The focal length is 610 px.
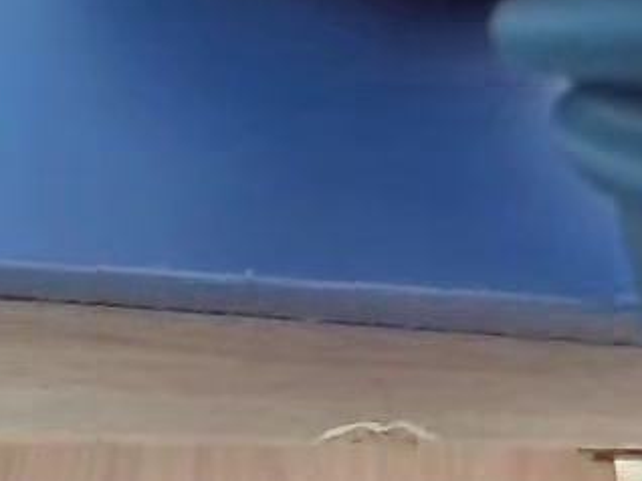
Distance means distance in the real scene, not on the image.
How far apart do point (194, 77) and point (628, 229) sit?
0.169 feet

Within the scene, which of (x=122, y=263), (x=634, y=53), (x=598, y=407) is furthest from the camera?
(x=598, y=407)

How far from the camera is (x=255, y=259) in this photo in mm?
69

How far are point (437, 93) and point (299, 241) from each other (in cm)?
2.5

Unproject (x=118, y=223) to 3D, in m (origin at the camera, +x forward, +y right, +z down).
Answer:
(0.069, -0.022, -0.002)

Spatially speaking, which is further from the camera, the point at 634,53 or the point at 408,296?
the point at 408,296

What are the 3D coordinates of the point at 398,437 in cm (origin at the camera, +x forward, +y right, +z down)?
(9.5, 1.3, 3.1)

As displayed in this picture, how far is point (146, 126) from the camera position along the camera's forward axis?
0.07 meters

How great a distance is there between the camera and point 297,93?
0.07 metres

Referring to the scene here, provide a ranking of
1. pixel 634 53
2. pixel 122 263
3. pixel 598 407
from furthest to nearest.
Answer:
pixel 598 407, pixel 122 263, pixel 634 53

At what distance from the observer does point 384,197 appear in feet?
0.24

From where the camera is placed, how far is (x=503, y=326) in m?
0.08

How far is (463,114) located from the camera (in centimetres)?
7.5

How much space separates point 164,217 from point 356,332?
0.03 meters

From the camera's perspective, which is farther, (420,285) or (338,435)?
(338,435)

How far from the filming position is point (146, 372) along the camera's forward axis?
83mm

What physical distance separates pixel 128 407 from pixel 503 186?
6.0 cm

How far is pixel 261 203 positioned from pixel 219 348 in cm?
2.1

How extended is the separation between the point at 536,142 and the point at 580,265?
16 millimetres

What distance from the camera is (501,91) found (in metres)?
0.08

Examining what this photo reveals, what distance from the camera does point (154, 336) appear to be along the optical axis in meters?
0.08

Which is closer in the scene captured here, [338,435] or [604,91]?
[604,91]

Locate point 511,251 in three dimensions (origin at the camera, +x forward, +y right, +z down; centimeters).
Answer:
(7.2, 2.3, 0.1)
